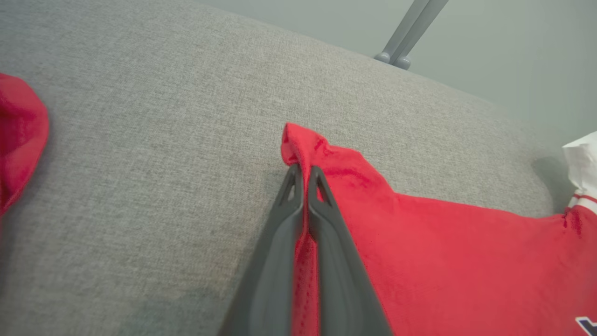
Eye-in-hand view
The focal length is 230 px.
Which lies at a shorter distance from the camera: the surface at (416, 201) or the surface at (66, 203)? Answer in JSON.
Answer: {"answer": "surface at (66, 203)"}
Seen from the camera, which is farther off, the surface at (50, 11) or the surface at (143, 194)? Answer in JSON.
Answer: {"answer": "surface at (50, 11)"}
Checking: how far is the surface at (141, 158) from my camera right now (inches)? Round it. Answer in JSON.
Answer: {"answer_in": 4}
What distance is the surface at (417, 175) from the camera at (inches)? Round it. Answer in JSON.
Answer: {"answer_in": 6}
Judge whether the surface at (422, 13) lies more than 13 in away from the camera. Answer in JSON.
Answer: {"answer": true}
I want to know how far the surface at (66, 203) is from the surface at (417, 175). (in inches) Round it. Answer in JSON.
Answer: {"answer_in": 8}
